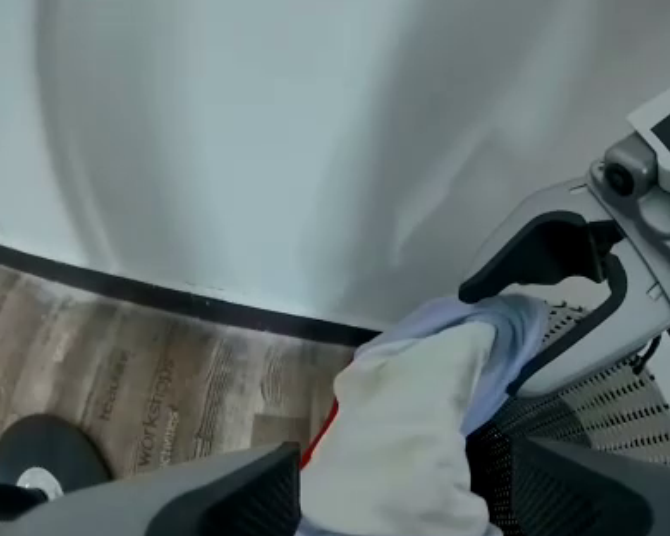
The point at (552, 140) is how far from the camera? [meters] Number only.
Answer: 0.216
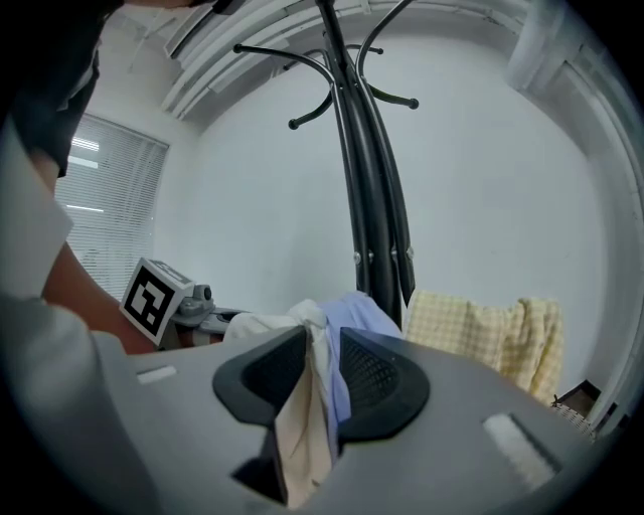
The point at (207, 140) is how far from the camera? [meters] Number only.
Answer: 1.082
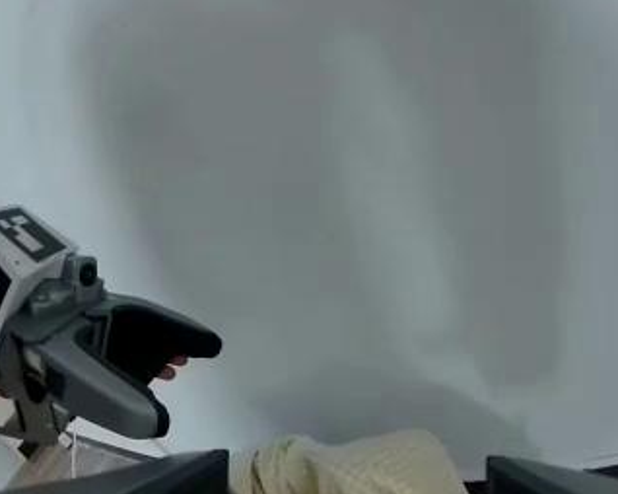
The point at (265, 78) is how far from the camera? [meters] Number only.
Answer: 0.256
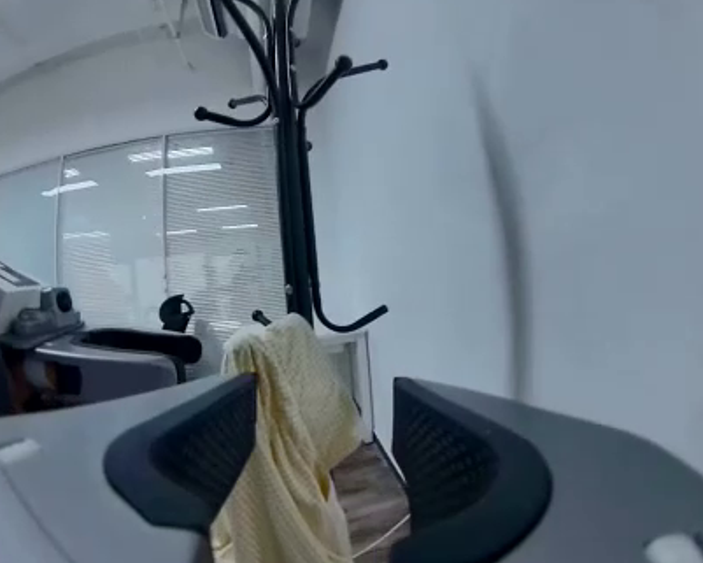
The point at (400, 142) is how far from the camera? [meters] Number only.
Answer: 0.846
